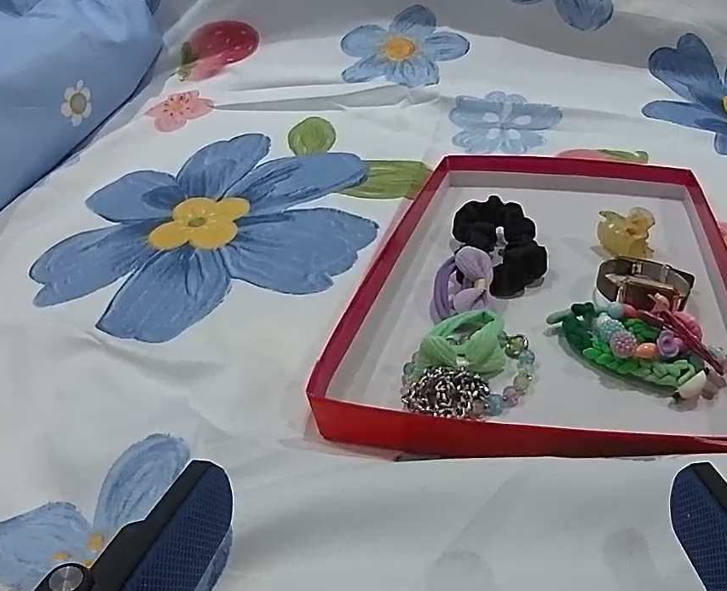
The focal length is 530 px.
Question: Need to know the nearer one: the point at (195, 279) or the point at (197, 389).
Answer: The point at (197, 389) is closer to the camera.

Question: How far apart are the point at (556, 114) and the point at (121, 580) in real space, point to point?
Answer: Just about 529 millimeters.

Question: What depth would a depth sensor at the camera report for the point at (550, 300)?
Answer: The camera is 296 millimeters from the point at (550, 300).

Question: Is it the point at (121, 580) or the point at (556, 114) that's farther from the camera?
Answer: It would be the point at (556, 114).

